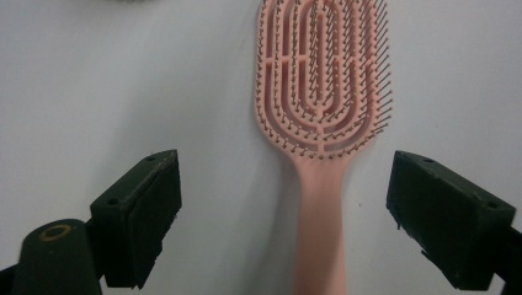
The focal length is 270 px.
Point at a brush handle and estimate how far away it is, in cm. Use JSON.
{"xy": [319, 278], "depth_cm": 12.5}
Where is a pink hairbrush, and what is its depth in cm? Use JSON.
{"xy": [323, 108], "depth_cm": 14.4}
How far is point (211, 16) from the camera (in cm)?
17.5
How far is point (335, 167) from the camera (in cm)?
13.4
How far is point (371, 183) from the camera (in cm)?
15.1
